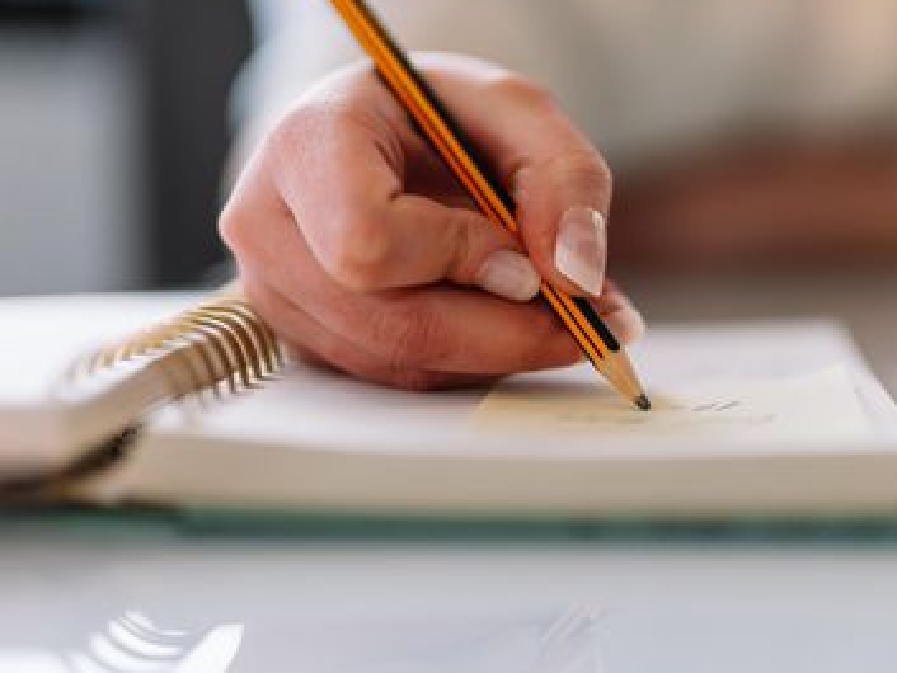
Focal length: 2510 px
Need depth of the gold spiral binding @ (202, 349) from the camera.
A) 0.512m
B) 0.252m
C) 0.061m
D) 0.124m
A
